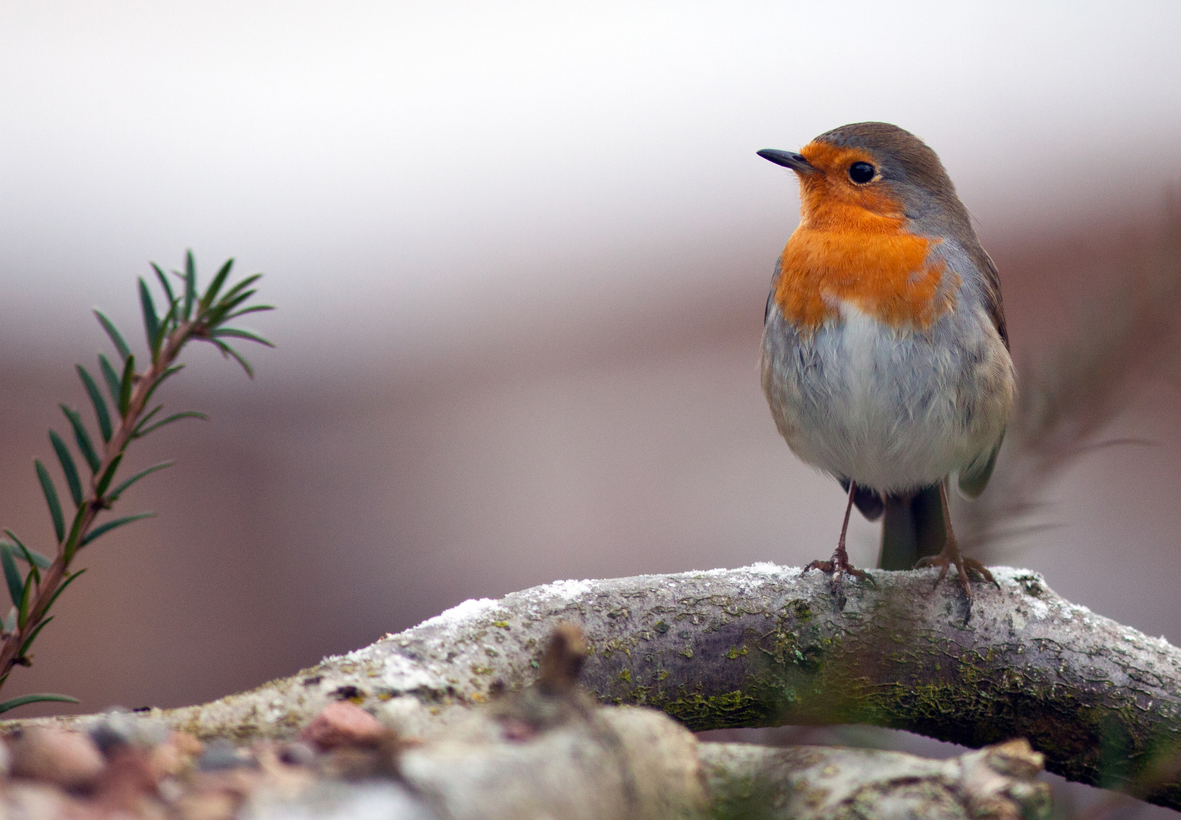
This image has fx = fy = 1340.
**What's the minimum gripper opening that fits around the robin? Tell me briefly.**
From the image, the width of the robin is estimated at 6.4 centimetres.

